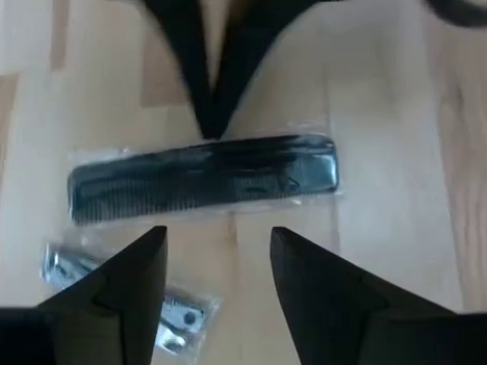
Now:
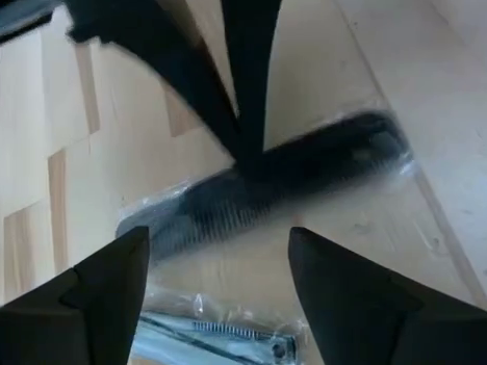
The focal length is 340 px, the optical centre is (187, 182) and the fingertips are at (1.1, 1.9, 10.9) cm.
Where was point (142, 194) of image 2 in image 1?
[97, 147]
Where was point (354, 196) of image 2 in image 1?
[282, 206]
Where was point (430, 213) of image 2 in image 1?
[330, 240]
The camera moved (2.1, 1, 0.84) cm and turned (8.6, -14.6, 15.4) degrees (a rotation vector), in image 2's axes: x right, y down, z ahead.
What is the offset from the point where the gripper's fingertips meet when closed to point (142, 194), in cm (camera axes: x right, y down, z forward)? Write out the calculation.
Same point in image 1: (97, 147)
Lens distortion: small
With the camera's turn undone = (97, 147) rotated by (-8.6, 14.6, -15.4) degrees = (186, 211)
Parallax in x = 186 - 142 = 44 px
Pixels from centre = 186 - 187 = -1 px
Depth = (focal length × move right - pixels from centre × move ahead) / parallax = (340 × 2.1 - (-1) × 0.84) / 44 = (714 - (-0.84)) / 44 = 714.84 / 44 = 16.2 cm
Right of the camera = (x - centre x) × depth / focal length = (142 - 187) × 16.2 / 340 = -2.1 cm
Down from the camera = (y - centre y) × depth / focal length = (194 - 182) × 16.2 / 340 = 0.6 cm
Offset = (right, down, depth) - fingertips = (-2.1, 0.6, 16.2) - (1.1, 1.9, 10.9) = (-3.2, -1.3, 5.3) cm
Between the fingers? no
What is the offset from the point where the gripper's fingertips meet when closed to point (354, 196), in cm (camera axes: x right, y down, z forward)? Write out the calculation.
Same point in image 1: (282, 206)
Lens distortion: small
With the camera's turn undone = (282, 206) rotated by (-8.6, 14.6, -15.4) degrees = (398, 221)
Parallax in x = 398 - 354 = 44 px
Pixels from centre = 398 - 187 = 211 px
Depth = (focal length × move right - pixels from centre × move ahead) / parallax = (340 × 2.1 - 211 × 0.84) / 44 = (714 - 177.24) / 44 = 536.76 / 44 = 12.2 cm
Right of the camera = (x - centre x) × depth / focal length = (354 - 187) × 12.2 / 340 = 6.0 cm
Down from the camera = (y - centre y) × depth / focal length = (196 - 182) × 12.2 / 340 = 0.5 cm
Offset = (right, down, depth) - fingertips = (6.0, 0.5, 12.2) - (1.1, 1.9, 10.9) = (4.9, -1.4, 1.3) cm
Between the fingers? no
